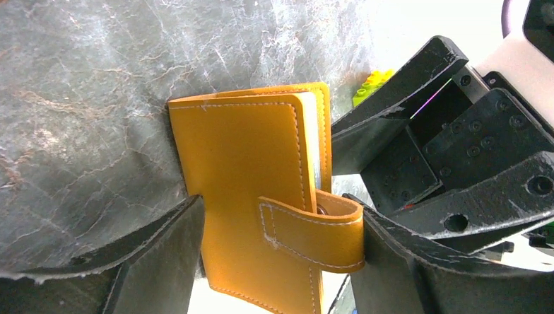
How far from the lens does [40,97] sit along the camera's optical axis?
0.345ft

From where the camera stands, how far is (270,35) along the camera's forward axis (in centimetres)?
20.4

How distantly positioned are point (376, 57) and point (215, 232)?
1.007 feet

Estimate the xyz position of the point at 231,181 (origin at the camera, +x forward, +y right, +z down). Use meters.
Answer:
(0.138, -0.021, 0.011)

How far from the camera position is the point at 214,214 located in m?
0.151

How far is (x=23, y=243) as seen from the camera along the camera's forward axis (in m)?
0.104

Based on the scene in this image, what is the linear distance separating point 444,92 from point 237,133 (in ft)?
0.425

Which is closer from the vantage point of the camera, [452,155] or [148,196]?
[148,196]

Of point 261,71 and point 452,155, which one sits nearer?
point 452,155

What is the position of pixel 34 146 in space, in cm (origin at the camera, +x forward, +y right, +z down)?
(10.5, -8.4, -0.4)

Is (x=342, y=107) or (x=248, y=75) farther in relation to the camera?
(x=342, y=107)

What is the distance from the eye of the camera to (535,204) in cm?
11.6

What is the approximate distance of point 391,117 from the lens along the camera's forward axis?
0.567 feet

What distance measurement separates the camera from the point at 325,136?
0.497 ft

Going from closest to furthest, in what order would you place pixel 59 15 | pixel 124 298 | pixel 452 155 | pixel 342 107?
pixel 124 298, pixel 59 15, pixel 452 155, pixel 342 107

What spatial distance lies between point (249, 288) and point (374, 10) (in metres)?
0.328

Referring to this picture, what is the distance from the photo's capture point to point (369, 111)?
0.563ft

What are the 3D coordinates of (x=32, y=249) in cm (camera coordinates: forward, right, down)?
(10.7, -8.7, 3.3)

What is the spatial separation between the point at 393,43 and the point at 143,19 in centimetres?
37.4

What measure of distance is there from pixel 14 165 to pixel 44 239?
0.094 feet

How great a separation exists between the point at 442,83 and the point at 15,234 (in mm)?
199

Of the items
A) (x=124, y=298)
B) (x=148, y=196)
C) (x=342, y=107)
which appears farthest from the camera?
(x=342, y=107)

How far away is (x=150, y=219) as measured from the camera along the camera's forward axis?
0.144 meters
